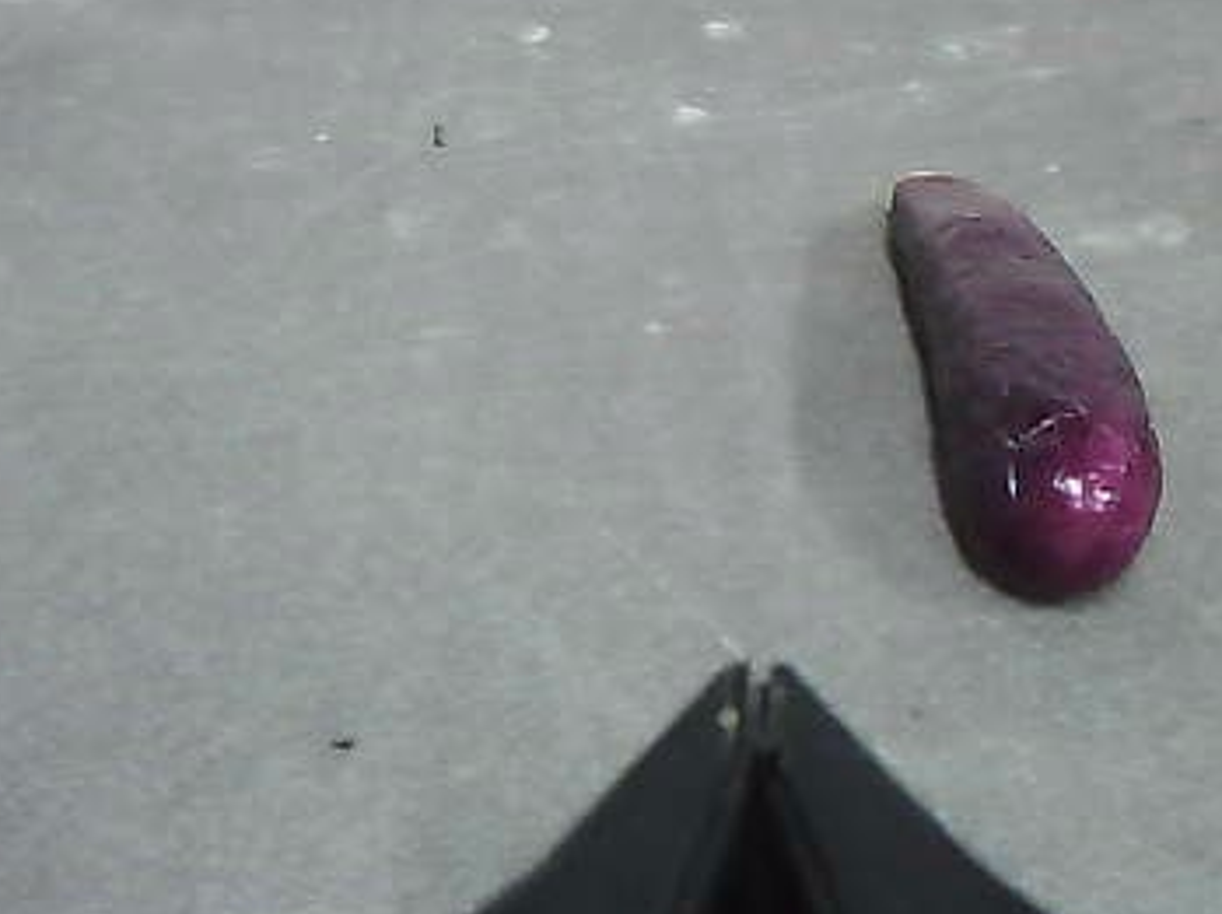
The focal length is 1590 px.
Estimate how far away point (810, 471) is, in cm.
34.7
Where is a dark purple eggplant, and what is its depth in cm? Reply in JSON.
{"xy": [1045, 439], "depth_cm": 29.9}
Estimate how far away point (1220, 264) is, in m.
0.42
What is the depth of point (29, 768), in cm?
27.2
